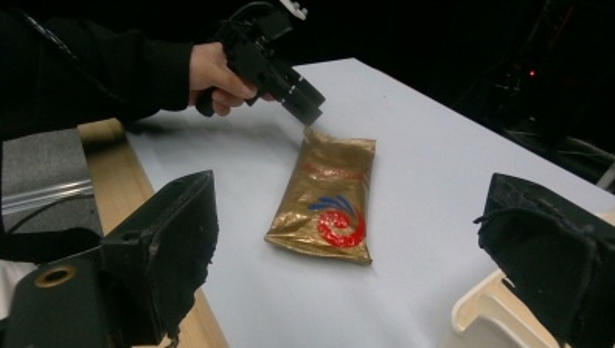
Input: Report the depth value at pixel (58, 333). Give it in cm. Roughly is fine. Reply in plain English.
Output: It's roughly 5 cm from the lens.
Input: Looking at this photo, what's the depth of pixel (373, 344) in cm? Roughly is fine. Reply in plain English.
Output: Somewhere near 25 cm.
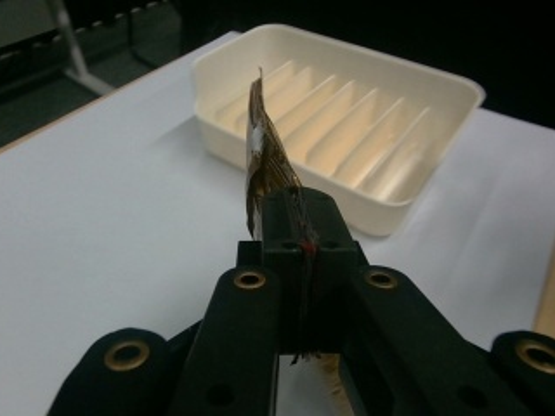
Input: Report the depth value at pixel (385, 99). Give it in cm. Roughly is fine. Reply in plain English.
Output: It's roughly 37 cm from the lens.
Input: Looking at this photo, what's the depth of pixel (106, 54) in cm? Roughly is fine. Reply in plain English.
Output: Somewhere near 192 cm.
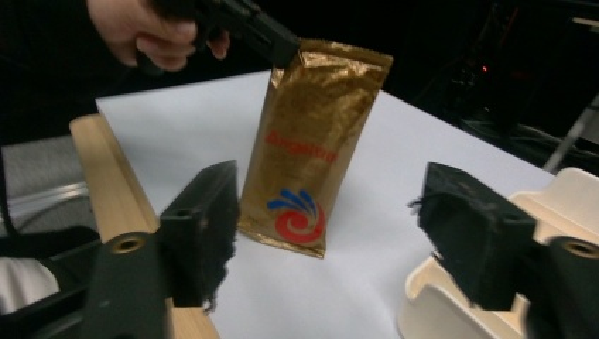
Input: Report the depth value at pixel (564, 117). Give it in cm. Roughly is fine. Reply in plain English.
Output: It's roughly 181 cm from the lens.
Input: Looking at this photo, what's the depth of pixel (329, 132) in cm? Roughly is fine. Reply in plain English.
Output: Somewhere near 25 cm.
